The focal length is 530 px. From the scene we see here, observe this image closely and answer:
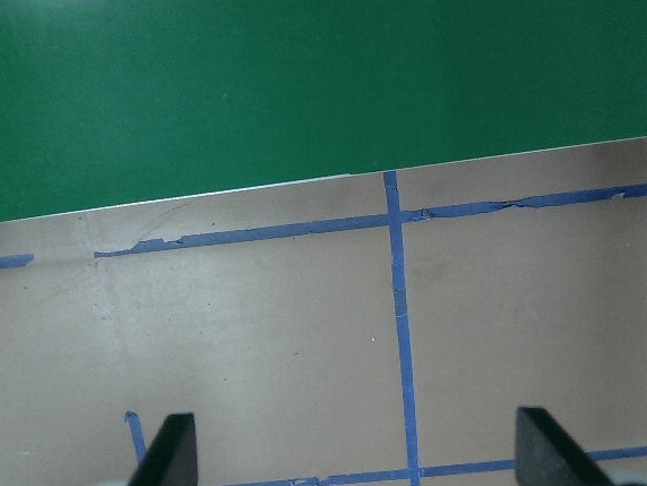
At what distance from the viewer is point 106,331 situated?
0.45m

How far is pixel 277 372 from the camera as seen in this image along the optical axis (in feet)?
1.51

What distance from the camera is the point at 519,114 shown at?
0.34 metres

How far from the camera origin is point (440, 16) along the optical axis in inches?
12.78

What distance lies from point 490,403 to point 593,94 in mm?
272

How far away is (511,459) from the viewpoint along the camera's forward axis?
1.621 ft

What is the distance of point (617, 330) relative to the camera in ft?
1.48

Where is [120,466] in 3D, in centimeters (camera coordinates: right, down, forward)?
(-18.7, 20.5, 48.5)

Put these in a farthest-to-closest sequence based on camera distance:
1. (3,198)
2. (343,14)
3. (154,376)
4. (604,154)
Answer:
(154,376) > (604,154) > (3,198) > (343,14)

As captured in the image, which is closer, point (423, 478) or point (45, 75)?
point (45, 75)

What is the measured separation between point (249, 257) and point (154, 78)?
16.2 cm

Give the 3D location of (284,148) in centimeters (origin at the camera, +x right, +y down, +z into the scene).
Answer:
(-2.6, -6.2, 34.3)

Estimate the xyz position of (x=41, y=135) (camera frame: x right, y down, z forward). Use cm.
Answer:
(-18.5, -7.1, 34.0)

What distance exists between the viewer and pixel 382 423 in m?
0.47

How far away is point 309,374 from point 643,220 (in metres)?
0.30

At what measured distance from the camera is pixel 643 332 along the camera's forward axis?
0.45 m

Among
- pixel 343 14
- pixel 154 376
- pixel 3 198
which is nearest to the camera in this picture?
pixel 343 14

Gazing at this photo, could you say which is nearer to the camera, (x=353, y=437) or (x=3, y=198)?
(x=3, y=198)

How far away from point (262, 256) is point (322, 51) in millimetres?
176

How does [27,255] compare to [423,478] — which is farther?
[423,478]

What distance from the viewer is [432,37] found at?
0.33 meters

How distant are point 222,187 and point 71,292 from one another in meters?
0.19

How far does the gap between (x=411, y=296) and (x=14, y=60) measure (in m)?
0.34
